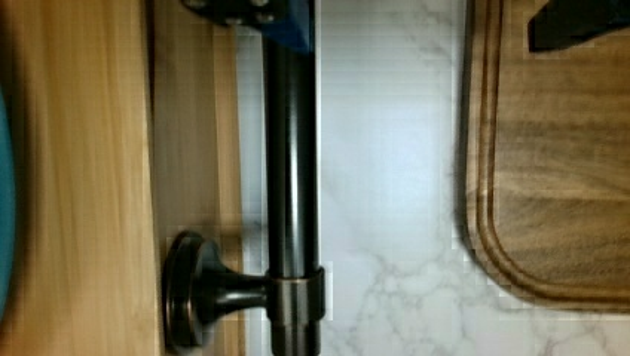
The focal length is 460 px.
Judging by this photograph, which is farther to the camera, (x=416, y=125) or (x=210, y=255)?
(x=416, y=125)

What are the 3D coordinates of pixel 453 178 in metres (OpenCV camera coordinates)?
(0.077, 0.003, 0.266)

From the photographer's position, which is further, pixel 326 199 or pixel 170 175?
pixel 326 199

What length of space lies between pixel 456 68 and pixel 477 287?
0.129 meters

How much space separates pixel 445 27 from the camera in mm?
258

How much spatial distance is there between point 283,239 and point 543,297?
0.160 m

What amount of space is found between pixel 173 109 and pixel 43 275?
0.073 metres

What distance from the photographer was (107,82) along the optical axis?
14.0 cm

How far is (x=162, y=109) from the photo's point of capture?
0.168 metres

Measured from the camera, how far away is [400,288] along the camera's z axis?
276 mm

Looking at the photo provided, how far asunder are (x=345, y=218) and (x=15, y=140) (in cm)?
17.4

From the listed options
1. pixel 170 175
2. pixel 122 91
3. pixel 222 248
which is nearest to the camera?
pixel 122 91

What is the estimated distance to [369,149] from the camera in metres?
0.268

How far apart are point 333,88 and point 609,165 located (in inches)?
6.12

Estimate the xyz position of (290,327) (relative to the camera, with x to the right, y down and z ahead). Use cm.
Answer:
(-1.3, 6.2, 18.6)

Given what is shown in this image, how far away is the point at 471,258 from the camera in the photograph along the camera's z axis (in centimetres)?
27.1

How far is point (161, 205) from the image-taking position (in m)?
0.168

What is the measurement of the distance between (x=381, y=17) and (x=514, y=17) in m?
0.070

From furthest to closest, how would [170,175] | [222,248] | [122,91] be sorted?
[222,248] → [170,175] → [122,91]

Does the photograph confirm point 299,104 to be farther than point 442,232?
No

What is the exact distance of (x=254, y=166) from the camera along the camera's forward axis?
271 mm

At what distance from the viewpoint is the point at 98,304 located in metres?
0.149

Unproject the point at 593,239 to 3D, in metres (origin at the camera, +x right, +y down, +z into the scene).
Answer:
(0.148, 0.036, 0.251)
